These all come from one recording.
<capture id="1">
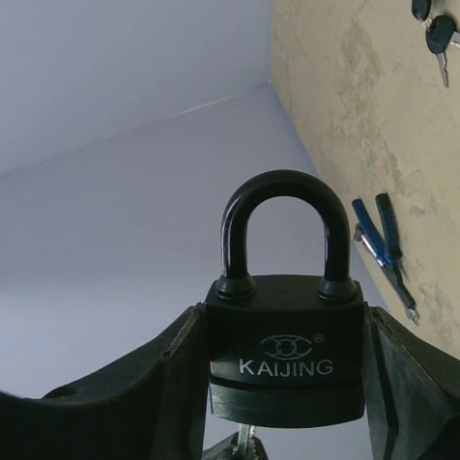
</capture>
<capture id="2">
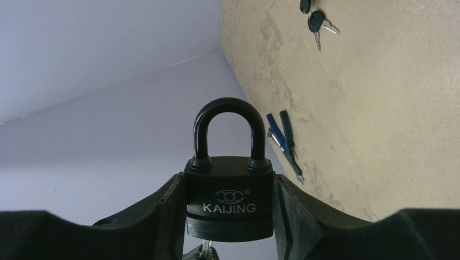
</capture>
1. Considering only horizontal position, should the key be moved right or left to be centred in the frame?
left
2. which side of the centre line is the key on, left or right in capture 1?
right
